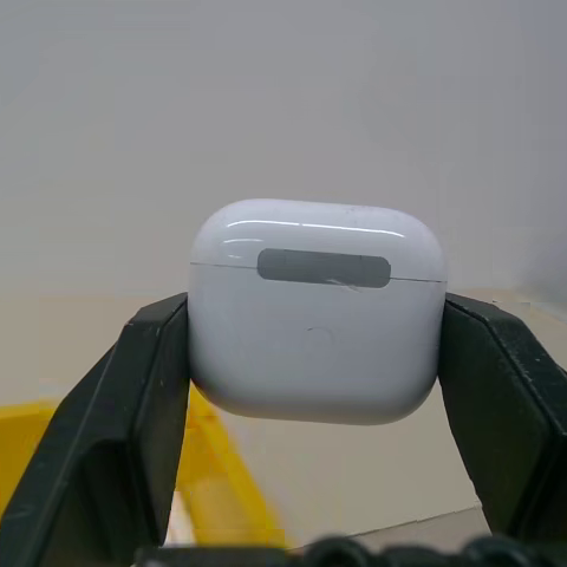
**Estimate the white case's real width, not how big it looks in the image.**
4.8 centimeters

